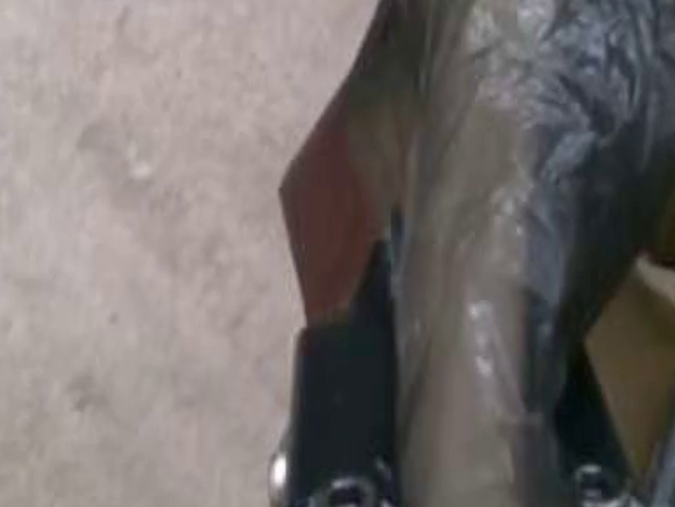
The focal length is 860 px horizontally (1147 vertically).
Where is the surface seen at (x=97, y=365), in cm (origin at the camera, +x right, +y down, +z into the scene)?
(-16.1, 5.6, 57.5)

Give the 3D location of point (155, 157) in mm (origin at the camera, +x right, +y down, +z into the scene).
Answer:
(-142, -56, 667)

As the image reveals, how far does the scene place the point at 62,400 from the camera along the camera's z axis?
563 millimetres

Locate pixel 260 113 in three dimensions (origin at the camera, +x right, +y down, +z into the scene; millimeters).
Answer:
(-61, -83, 681)

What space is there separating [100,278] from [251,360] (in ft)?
0.414

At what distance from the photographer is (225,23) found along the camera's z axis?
0.739 m

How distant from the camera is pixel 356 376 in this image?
124mm

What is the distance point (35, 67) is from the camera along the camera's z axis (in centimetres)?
73.1

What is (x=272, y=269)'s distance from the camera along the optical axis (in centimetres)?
60.1

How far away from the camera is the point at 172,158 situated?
66.4 centimetres

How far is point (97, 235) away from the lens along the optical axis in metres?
0.630

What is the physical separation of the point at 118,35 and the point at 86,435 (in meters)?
0.301

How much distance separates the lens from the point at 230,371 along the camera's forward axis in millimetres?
564

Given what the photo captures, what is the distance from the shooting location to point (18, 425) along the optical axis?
1.824 ft
